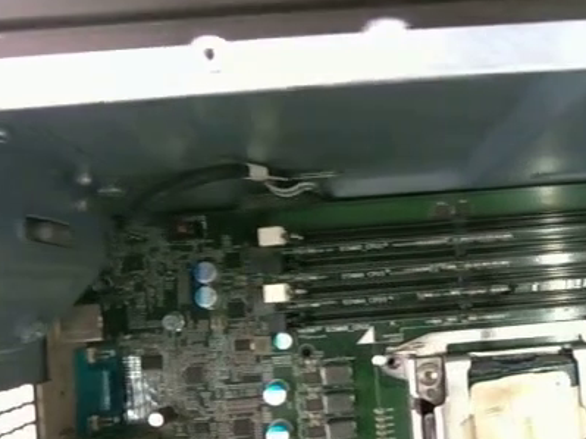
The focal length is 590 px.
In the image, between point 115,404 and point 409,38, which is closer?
point 409,38

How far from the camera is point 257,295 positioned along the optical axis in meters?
0.21

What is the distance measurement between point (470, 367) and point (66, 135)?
0.16 meters

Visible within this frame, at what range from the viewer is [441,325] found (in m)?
0.21

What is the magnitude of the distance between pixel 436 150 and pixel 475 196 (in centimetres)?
6.1

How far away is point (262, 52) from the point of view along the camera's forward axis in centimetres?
7.7

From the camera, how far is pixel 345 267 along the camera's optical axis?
0.22 meters

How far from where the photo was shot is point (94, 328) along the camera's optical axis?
199 millimetres

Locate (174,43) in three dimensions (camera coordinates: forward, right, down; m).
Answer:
(0.078, -0.015, -0.022)

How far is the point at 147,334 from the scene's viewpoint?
22.3 cm

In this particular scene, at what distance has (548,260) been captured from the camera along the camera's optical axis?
0.21m

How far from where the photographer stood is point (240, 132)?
145mm

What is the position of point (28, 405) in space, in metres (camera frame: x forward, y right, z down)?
(0.182, -0.081, 0.058)

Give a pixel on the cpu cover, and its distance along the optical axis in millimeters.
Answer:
[433,416], 207 millimeters

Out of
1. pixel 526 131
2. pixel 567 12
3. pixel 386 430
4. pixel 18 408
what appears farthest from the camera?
pixel 386 430

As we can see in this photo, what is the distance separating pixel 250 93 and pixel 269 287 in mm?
131

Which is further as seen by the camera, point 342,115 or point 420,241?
point 420,241
